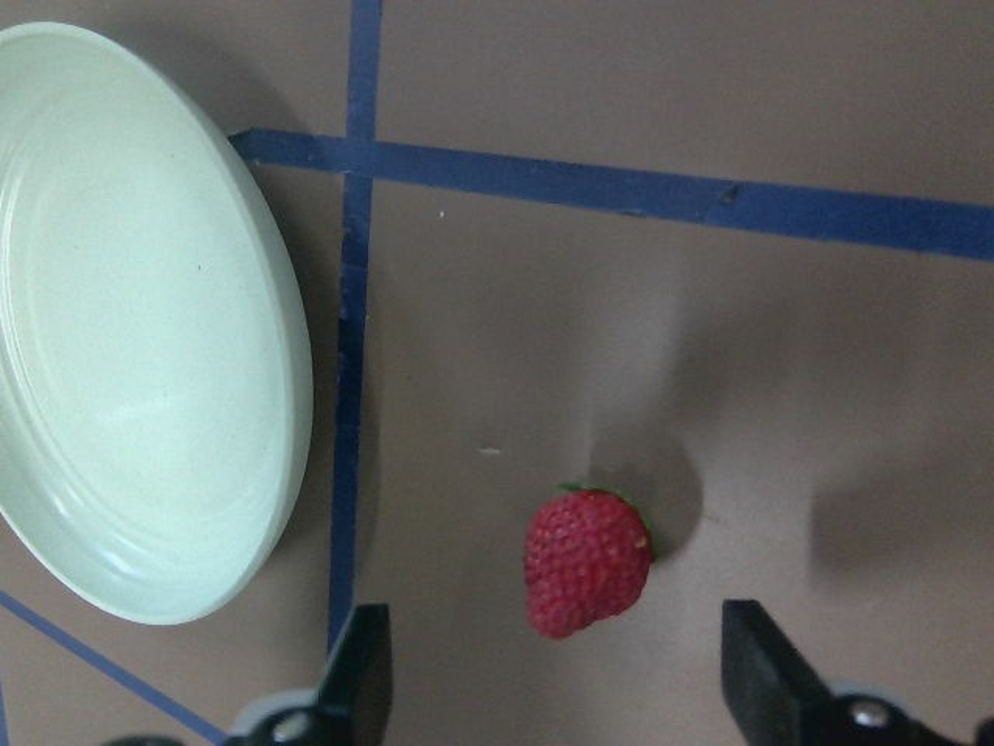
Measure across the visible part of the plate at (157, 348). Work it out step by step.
Real span ≈ 18.2 cm
Edge pixels: (156, 72), (156, 622)
Span in pixels = 622 - 72 = 550 px
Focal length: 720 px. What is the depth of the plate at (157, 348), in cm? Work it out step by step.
Distance = focal length · real span / span in pixels = 720 · 18.2 / 550 = 23.8 cm
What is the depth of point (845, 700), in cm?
11.0
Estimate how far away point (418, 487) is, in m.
0.215
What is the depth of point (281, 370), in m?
0.194
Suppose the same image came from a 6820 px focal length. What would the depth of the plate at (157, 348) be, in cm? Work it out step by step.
Distance = focal length · real span / span in pixels = 6820 · 18.2 / 550 = 225.7 cm
